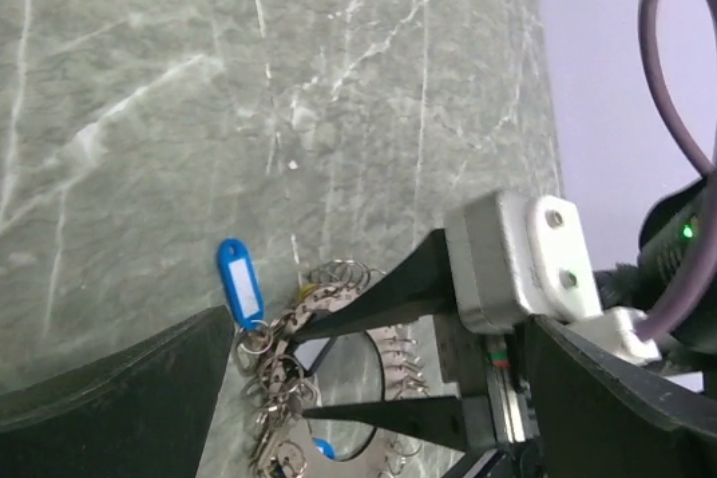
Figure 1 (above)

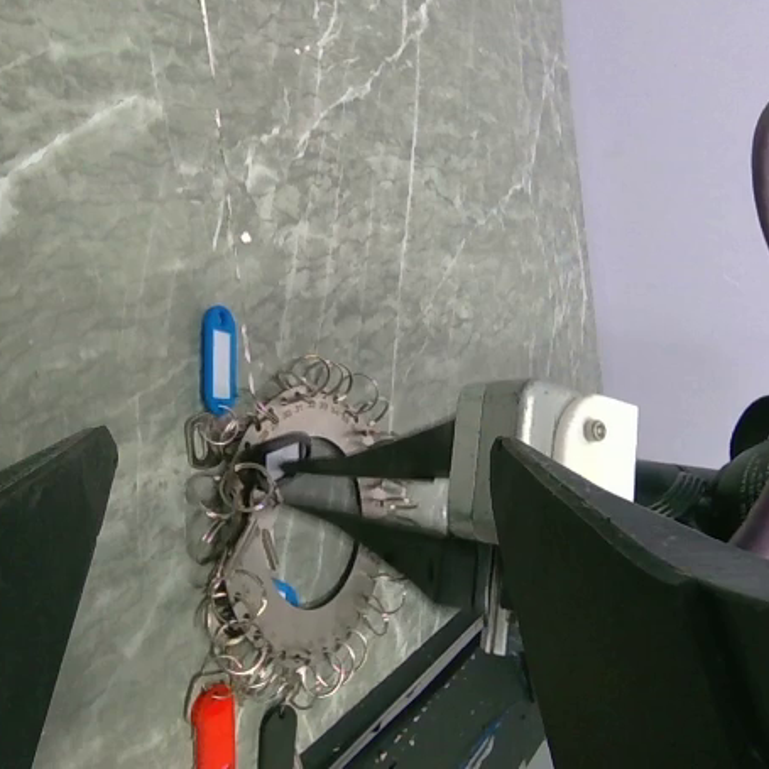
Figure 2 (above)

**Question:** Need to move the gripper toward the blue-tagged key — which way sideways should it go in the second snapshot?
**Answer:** left

